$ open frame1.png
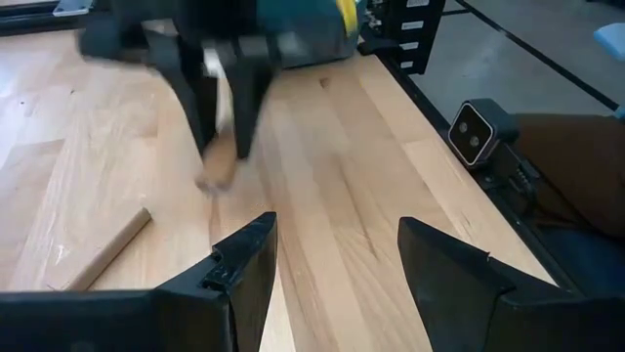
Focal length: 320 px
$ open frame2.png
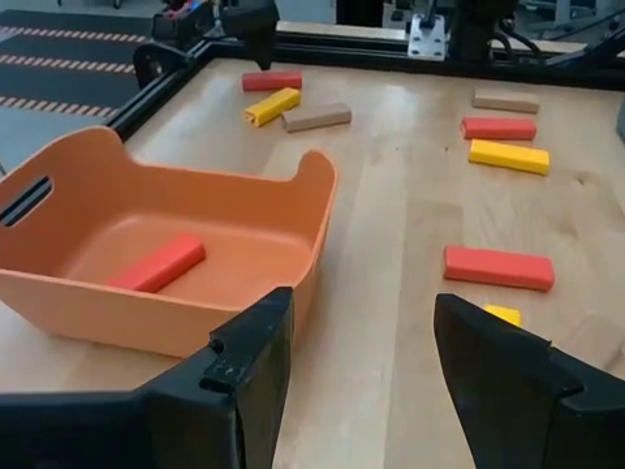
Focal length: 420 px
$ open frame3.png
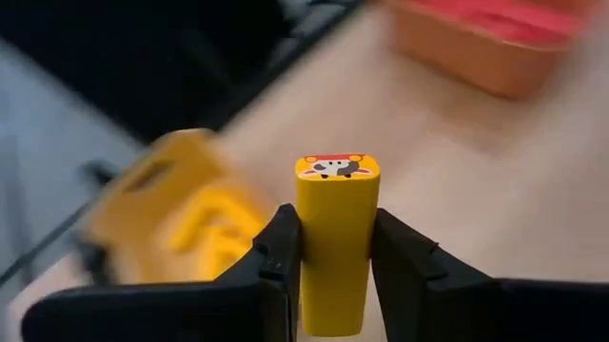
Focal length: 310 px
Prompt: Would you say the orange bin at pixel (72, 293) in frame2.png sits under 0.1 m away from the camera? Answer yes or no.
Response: no

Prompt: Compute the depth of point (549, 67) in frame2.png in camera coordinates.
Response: 0.53 m

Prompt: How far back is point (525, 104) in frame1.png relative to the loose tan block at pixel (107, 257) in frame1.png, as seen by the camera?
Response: 1.37 m

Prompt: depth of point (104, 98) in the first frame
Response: 0.37 m

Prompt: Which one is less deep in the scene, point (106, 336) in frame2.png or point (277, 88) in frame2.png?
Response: point (106, 336) in frame2.png

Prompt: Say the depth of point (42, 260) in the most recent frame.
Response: 1.44 m

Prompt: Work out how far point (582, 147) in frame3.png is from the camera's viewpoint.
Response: 0.27 m

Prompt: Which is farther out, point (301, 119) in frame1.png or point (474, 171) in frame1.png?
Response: point (301, 119) in frame1.png

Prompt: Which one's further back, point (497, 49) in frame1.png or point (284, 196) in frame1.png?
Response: point (497, 49) in frame1.png

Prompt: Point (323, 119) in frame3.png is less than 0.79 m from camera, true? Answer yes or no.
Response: yes

